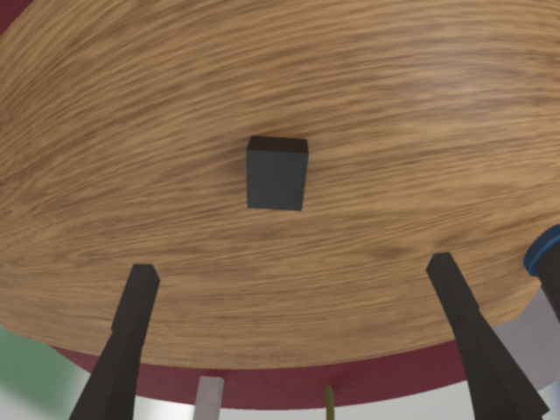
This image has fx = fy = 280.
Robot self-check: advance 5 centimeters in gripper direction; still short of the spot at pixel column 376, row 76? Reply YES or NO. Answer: YES
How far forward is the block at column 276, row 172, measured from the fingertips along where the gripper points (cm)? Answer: 10.7 centimeters
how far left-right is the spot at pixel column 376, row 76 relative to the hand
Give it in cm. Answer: 6.6 centimeters right
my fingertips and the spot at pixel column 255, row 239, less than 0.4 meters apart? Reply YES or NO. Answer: YES
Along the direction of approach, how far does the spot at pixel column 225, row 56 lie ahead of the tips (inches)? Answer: 5.3 inches
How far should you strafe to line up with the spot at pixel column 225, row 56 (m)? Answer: 0.038 meters left
